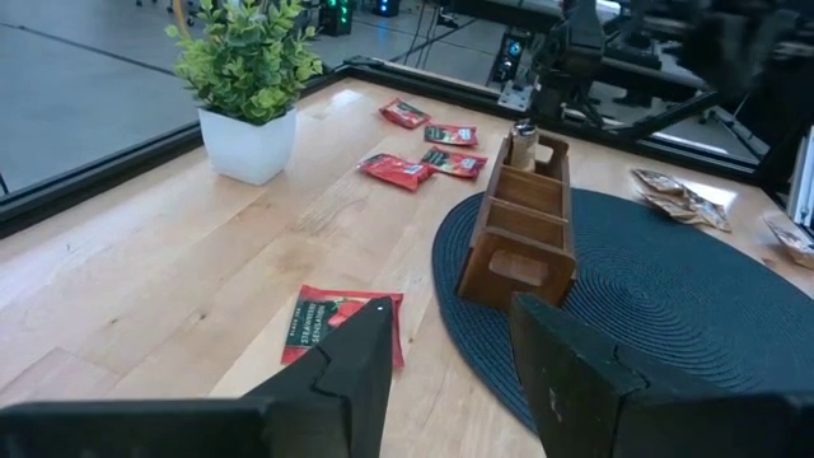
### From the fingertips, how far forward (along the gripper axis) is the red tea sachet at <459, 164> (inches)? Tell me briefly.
16.5 inches or so.

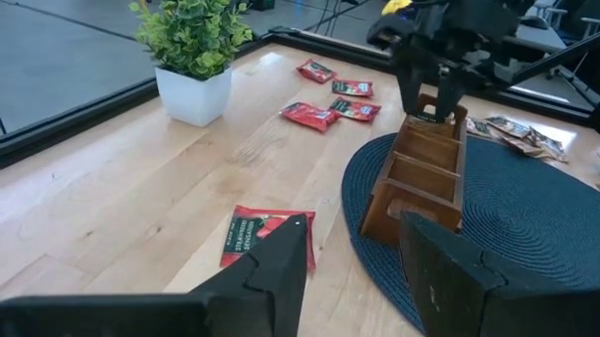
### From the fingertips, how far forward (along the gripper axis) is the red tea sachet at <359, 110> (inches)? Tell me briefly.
16.6 inches or so.

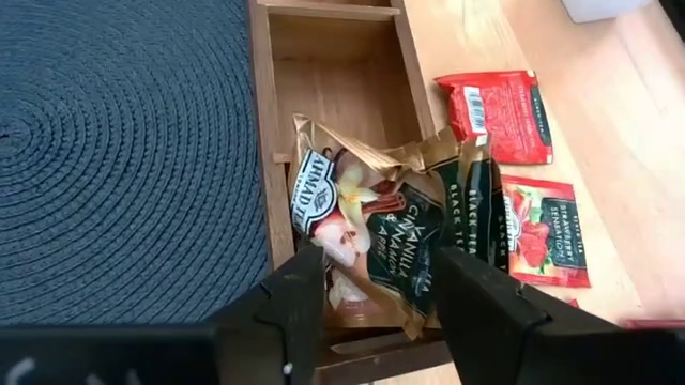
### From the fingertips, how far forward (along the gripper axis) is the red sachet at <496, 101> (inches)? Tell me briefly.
5.2 inches or so.

